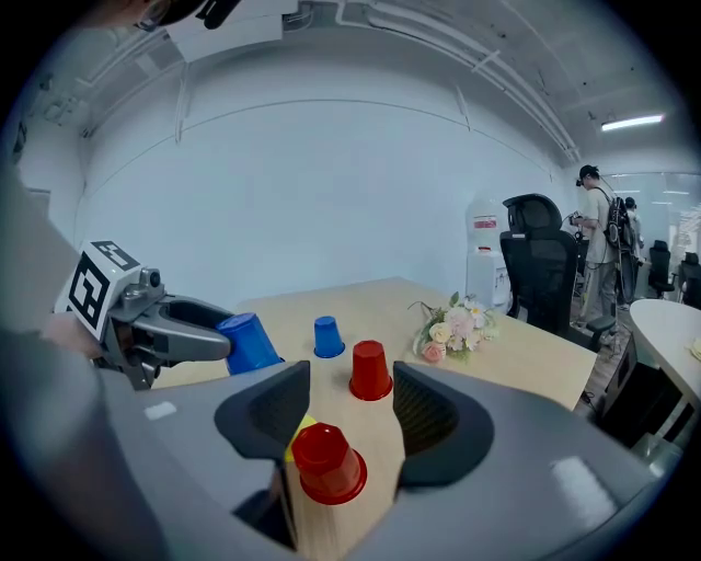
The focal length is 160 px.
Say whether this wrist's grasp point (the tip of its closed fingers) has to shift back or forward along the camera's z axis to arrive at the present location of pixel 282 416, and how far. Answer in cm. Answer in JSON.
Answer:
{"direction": "back", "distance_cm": 3.7}

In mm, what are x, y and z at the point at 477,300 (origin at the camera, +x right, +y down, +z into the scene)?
(1145, 188, 1266)

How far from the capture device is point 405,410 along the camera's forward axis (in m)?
0.085

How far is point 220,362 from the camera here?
327 millimetres

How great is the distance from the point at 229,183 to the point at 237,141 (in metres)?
0.321

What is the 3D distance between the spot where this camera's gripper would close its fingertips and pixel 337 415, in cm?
17.5

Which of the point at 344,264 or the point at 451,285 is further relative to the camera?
the point at 451,285

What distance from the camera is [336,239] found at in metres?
1.049

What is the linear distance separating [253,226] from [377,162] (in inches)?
37.14

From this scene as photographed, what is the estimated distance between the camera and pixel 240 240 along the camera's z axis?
0.927m

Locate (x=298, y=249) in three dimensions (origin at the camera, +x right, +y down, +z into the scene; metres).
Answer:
(-0.323, -0.194, 1.009)

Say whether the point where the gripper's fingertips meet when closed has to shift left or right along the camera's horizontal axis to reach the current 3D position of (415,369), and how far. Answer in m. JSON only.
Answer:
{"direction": "right", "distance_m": 0.048}

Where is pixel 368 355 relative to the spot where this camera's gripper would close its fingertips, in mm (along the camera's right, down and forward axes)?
(34, 56, 118)

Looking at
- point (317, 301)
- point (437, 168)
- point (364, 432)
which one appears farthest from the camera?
point (437, 168)

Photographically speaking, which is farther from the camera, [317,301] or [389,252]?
[389,252]

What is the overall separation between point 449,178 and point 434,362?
4.917 ft

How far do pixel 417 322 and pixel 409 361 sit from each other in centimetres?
17.1

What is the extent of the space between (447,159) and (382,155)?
62.5cm

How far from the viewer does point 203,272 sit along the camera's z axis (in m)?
0.897

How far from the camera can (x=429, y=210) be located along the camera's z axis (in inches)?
45.35

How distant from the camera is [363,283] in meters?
1.034

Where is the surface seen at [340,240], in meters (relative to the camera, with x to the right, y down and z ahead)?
(-0.062, -0.256, 1.054)

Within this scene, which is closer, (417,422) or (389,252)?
(417,422)

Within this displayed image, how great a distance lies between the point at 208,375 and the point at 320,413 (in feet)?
0.935

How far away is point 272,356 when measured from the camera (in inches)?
6.40

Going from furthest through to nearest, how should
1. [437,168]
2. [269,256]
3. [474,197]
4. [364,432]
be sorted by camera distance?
[474,197] → [437,168] → [269,256] → [364,432]

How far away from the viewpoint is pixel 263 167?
878 mm
